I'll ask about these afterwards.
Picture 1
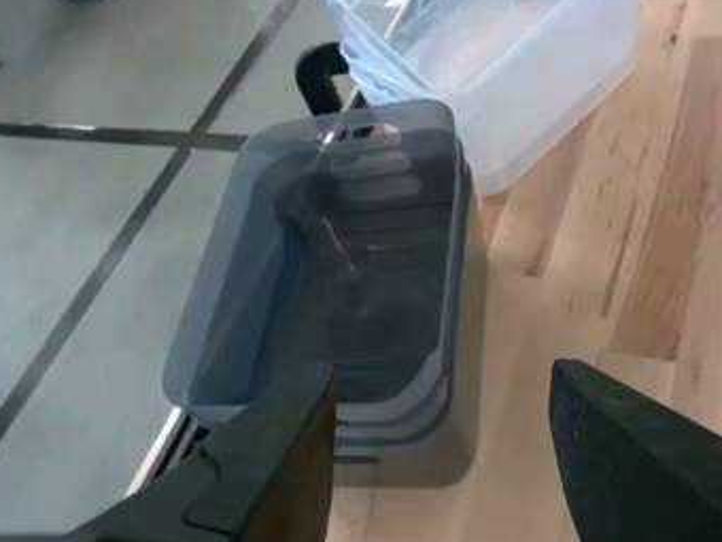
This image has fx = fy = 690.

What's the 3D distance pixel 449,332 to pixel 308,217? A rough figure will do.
about 7 inches

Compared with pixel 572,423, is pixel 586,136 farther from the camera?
yes

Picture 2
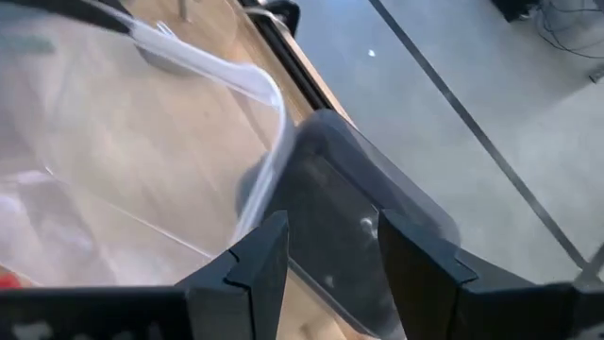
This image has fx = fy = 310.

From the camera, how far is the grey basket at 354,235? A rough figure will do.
about 16 inches

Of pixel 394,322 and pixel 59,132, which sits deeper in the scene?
pixel 59,132

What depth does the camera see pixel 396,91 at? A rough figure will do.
about 67 inches

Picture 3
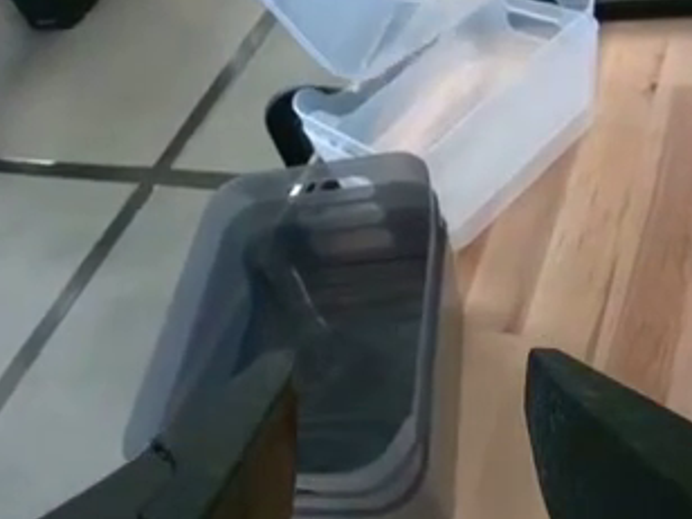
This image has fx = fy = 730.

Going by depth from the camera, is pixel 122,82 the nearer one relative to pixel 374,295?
no

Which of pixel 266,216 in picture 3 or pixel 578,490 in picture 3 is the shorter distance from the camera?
pixel 578,490 in picture 3

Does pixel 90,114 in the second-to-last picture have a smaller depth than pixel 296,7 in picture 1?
yes

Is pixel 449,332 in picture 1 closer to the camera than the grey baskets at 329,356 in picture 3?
yes

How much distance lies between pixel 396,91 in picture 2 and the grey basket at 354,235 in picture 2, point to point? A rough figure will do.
about 57 inches

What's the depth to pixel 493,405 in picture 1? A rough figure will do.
about 16 inches

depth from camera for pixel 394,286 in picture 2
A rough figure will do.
about 4 inches

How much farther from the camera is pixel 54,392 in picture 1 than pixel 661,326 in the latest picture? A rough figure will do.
53 inches

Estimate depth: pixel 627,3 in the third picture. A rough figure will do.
about 24 inches

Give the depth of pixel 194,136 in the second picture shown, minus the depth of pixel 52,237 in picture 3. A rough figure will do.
-71 inches

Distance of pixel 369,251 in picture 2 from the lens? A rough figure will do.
about 16 inches

